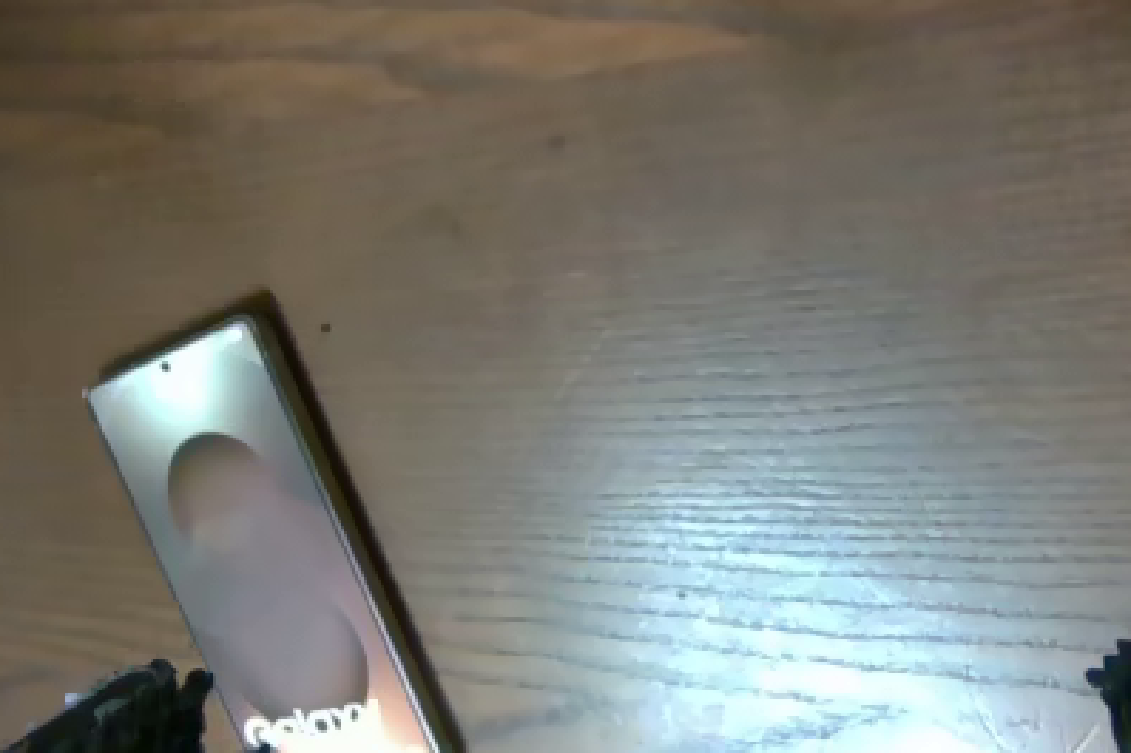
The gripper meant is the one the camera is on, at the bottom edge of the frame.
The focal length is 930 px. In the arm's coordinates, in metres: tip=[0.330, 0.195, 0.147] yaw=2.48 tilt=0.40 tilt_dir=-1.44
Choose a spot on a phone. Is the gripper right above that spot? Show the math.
Phone: at (220, 456)
Spot straight below the gripper: (799, 430)
Error right in the image ≈ -0.177 m
Error up in the image ≈ -0.019 m
Image right, in the arm's axes = (cos(yaw), sin(yaw)) = (cos(2.48), sin(2.48)) = (-0.789, 0.614)
Image up, in the arm's axes = (-sin(yaw), cos(yaw)) = (-0.614, -0.789)
Move = error right × image right + error up × image up = -0.177 × (-0.789, 0.614) + (-0.019) × (-0.614, -0.789) = (0.151, -0.094) m
Goal = tip + move = (0.330, 0.195) + (0.151, -0.094) = (0.481, 0.101) m
Distance to move = √(0.151² + (-0.094)²) = 0.178 m
Lined up (within 0.02 m)? 0.178 ≥ 0.02, so no
